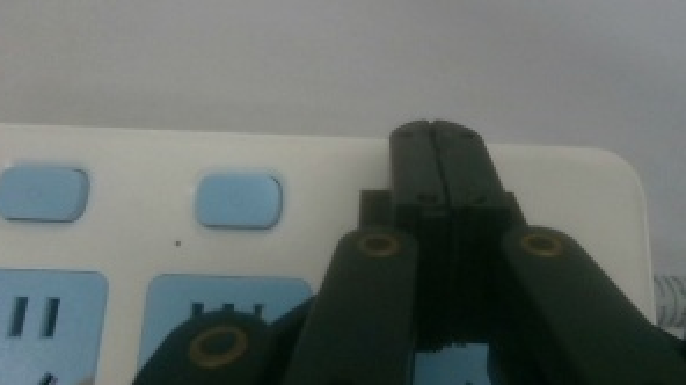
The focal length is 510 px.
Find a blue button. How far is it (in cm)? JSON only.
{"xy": [42, 191], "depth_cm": 10.6}
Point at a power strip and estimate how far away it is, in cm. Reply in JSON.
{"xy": [161, 263], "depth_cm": 10.5}
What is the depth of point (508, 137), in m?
0.149
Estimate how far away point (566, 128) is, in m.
0.151
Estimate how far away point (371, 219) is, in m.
0.084
